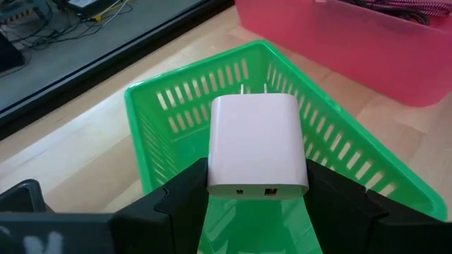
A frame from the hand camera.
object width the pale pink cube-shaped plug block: 0.040 m
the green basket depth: 0.178 m
